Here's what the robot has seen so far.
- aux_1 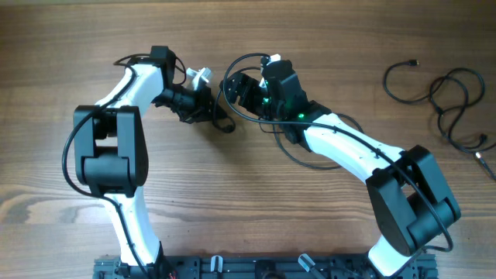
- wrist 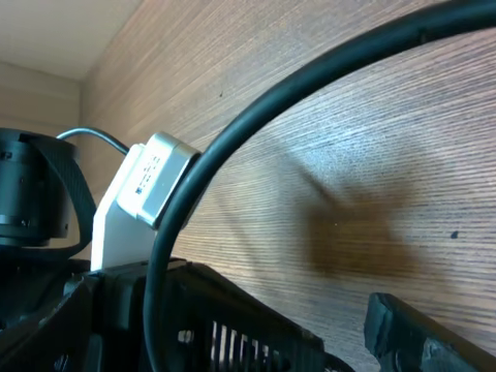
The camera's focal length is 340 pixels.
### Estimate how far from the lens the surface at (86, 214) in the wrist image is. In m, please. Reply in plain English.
The surface at (86, 214) in the wrist image lies at roughly 0.187 meters from the camera.

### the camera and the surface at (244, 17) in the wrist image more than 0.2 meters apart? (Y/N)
Y

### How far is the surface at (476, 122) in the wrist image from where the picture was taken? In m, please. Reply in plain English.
From the lens, the surface at (476, 122) in the wrist image is about 0.163 meters away.

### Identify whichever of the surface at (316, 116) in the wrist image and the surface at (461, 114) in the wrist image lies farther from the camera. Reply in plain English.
Ranking the surface at (316, 116) in the wrist image and the surface at (461, 114) in the wrist image by depth, the farther comes out as the surface at (316, 116) in the wrist image.

